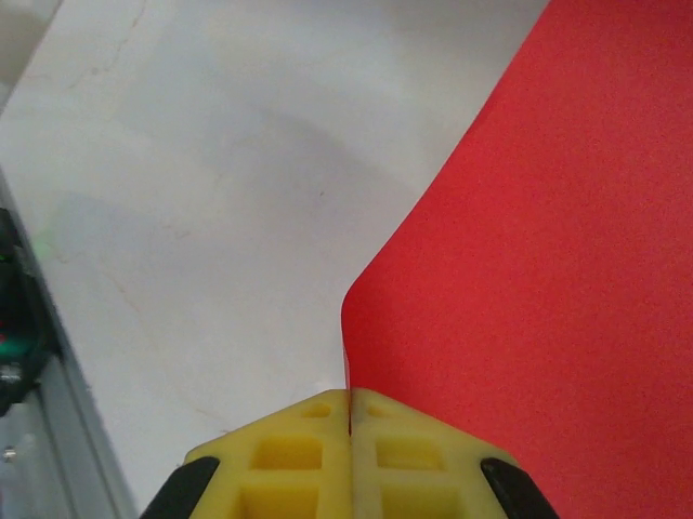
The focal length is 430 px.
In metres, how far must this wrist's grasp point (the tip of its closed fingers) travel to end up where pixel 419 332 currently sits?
0.056

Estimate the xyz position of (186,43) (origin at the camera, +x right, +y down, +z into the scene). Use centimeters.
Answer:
(-10.8, -14.8, 28.9)

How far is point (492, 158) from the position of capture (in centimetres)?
14.5

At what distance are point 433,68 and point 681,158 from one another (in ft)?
0.309

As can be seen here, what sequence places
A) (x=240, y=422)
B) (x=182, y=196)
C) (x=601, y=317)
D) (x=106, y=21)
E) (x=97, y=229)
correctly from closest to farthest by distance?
(x=601, y=317)
(x=240, y=422)
(x=182, y=196)
(x=97, y=229)
(x=106, y=21)

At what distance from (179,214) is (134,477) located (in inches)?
5.43

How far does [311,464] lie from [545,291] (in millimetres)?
89

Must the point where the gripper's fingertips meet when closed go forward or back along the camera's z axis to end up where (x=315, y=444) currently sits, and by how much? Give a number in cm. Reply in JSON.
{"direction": "back", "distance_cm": 2.5}

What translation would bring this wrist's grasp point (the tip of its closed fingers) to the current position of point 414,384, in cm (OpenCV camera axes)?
(2.2, 0.7, 4.5)

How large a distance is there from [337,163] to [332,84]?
0.043 m

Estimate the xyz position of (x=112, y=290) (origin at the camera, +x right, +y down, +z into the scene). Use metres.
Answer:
(-0.144, 0.019, 0.262)

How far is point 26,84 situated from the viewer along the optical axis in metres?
0.461

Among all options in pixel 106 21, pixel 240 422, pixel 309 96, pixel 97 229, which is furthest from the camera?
pixel 106 21

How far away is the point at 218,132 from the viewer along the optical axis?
0.242 metres

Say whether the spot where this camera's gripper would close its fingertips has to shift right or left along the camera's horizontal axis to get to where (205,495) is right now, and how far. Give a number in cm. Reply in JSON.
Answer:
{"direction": "left", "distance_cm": 1.9}

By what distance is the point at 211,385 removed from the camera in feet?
0.639

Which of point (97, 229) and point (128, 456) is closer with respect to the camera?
point (128, 456)

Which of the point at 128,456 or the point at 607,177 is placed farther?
the point at 128,456

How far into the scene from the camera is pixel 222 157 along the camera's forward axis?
0.234 metres

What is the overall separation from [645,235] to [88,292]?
0.982 feet

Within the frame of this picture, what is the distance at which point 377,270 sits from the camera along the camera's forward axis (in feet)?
0.524

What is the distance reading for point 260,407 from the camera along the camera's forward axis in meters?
0.177

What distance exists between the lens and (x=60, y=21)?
1.490 feet

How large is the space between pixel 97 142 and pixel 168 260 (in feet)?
0.515

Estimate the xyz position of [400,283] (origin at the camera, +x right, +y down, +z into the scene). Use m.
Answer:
(0.020, 0.009, 0.153)

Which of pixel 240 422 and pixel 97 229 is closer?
pixel 240 422

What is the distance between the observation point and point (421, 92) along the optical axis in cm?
17.2
